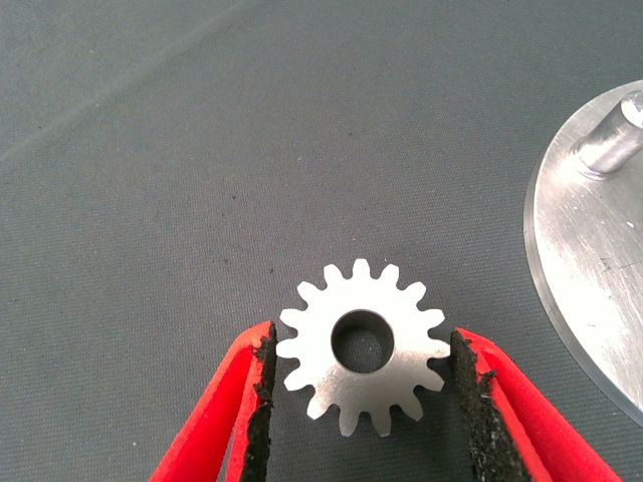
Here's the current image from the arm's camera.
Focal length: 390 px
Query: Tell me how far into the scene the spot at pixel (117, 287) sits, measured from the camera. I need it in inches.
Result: 4.8 in.
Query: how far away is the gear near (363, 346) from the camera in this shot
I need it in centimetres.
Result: 11.0 cm.
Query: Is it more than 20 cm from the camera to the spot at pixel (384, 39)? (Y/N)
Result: N.
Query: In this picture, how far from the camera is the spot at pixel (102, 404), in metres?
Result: 0.111 m.
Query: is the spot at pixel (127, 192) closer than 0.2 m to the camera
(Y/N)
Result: Y.
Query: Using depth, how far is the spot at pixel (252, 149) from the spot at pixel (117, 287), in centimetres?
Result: 6.5 cm.
